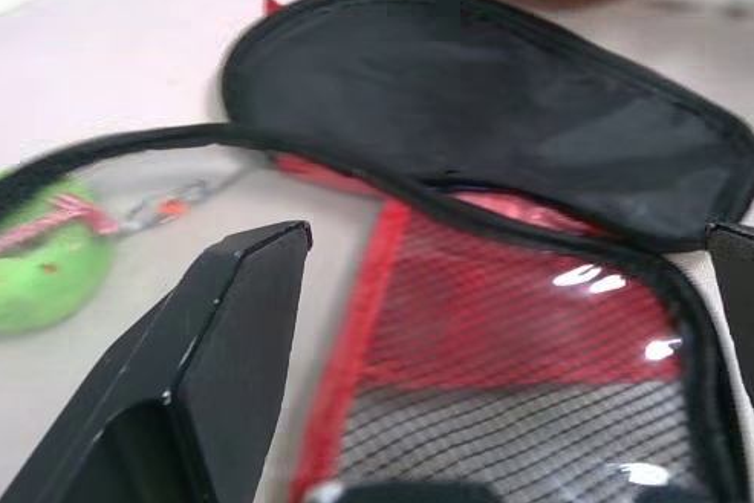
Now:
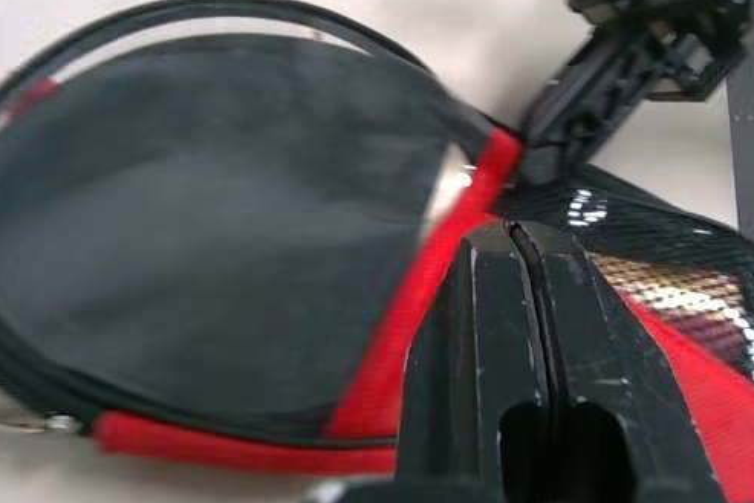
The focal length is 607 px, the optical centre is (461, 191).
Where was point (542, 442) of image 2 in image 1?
moved
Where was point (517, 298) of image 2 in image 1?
on the gripper
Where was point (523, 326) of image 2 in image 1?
on the gripper
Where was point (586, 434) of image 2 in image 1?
on the gripper
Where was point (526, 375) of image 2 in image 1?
on the gripper
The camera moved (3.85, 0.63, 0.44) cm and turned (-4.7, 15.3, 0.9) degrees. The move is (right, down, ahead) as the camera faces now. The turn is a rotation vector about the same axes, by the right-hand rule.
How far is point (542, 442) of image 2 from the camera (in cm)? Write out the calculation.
Match in image 1: it moved, so can't triangulate
Depth ~ 6.1 cm
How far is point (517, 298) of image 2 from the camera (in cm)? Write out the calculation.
Match in image 1: it moves with the camera, so can't triangulate
Depth ~ 7.2 cm
